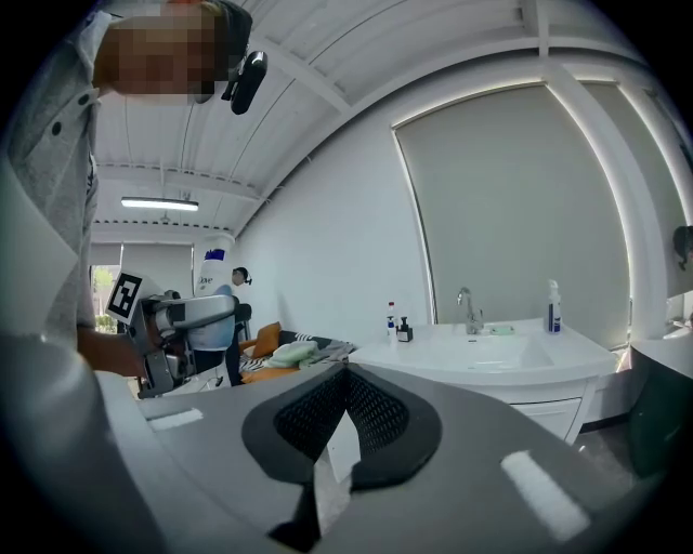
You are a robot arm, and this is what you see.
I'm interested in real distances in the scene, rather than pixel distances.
line length the point at 286,321 to the point at 310,333: 51 cm
the point at 286,321 distance to camera: 201 cm
the point at 337,313 camera distance: 143 cm
the point at 223,190 z-depth: 189 cm
the point at 310,333 camera range: 169 cm
the point at 298,328 depth estimate: 183 cm
